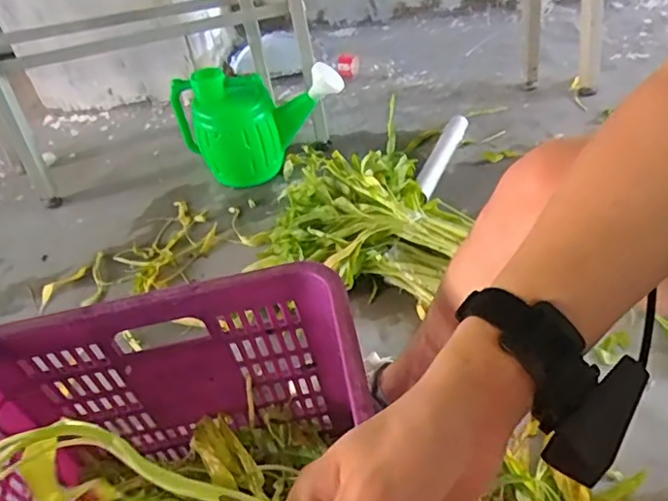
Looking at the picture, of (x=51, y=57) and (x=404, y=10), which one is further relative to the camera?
(x=404, y=10)

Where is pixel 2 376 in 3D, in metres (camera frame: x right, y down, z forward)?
(-0.372, 0.141, 0.640)

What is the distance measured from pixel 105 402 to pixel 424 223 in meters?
0.575

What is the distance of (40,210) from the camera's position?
133.0 cm

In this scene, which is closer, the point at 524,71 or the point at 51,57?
the point at 51,57

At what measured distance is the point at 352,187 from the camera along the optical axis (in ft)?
3.473

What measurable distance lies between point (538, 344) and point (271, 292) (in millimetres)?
359

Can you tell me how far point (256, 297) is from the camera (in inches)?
23.91

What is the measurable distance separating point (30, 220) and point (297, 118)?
25.56 inches

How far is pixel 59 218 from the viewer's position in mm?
1312

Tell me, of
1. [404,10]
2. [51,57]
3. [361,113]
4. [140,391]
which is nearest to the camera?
[140,391]

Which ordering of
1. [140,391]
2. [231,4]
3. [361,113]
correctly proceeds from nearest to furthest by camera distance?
1. [140,391]
2. [231,4]
3. [361,113]

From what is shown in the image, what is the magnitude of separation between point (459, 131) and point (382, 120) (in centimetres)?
21.4

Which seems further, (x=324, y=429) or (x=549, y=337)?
(x=324, y=429)

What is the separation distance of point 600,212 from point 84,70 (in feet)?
4.696

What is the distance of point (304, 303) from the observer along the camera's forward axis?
2.027ft

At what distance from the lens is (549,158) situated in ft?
1.398

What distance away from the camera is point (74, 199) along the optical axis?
135.0 centimetres

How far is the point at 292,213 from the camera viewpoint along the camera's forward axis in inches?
41.02

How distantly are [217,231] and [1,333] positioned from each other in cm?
66.8

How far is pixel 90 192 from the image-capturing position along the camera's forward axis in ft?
4.490

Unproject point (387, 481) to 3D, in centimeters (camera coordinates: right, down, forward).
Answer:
(2.4, 10.3, 25.1)

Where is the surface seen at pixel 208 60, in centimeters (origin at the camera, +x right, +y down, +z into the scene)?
(-35.7, -53.9, 160.8)
